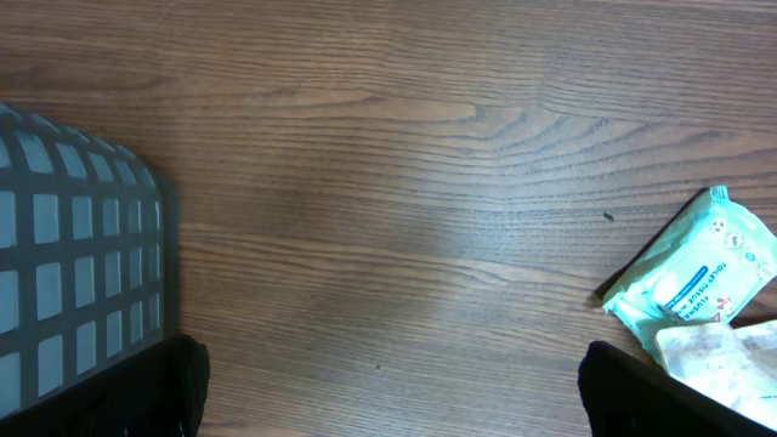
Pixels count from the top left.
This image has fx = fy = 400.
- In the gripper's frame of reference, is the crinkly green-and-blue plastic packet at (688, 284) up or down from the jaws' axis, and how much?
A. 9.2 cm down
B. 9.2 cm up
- A.
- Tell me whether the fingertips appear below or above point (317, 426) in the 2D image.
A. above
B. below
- A.
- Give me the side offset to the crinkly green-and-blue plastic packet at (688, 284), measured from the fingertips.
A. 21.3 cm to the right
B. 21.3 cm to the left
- A.
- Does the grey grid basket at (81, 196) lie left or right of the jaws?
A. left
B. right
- A.
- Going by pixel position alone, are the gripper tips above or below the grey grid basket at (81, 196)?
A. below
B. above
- A.
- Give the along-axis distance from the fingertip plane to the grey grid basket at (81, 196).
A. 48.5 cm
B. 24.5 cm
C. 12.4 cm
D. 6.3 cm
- C.
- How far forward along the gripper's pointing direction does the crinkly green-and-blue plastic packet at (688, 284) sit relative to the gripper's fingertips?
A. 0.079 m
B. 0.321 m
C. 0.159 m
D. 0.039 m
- C.
